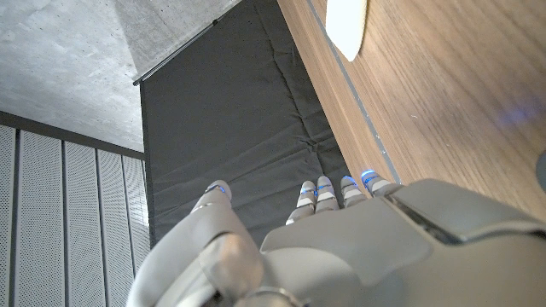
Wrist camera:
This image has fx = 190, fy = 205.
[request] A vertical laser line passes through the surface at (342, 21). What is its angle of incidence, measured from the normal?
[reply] 10°
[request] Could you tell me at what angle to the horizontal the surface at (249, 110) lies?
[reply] 81°
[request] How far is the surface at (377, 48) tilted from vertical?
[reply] 90°
